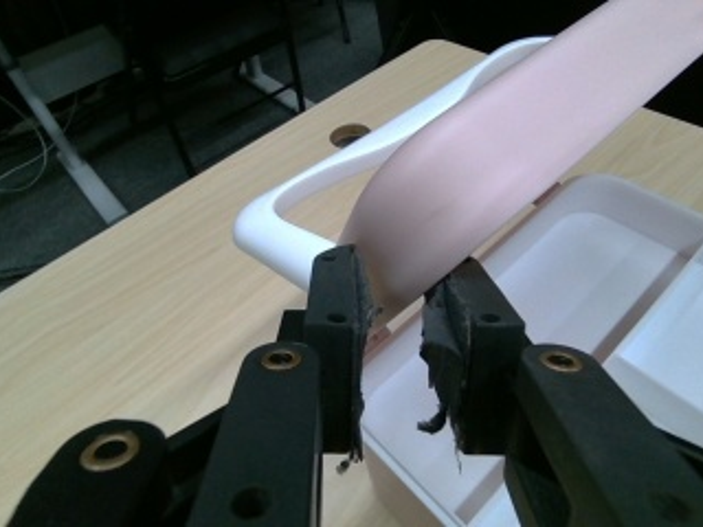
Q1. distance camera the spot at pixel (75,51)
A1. 4.5 feet

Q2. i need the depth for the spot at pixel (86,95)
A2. 5.8 feet

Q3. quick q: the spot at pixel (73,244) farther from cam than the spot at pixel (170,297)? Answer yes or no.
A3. Yes

